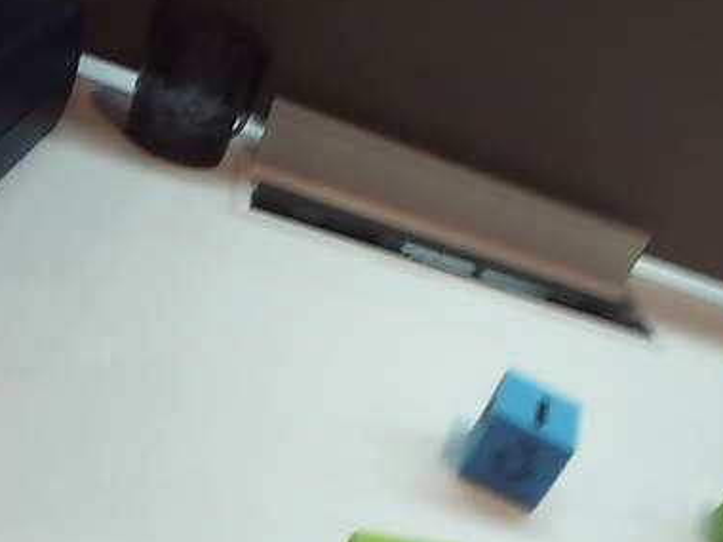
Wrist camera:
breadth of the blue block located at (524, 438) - 5 centimeters
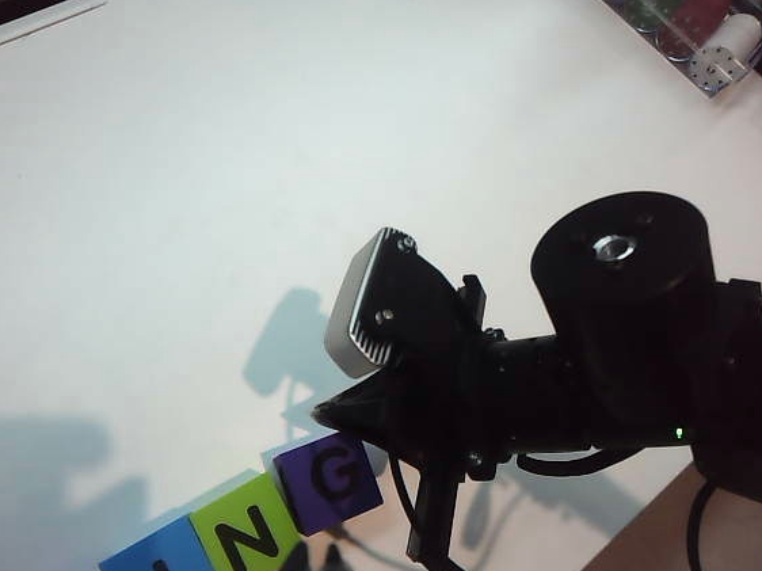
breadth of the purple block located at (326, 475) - 5 centimeters
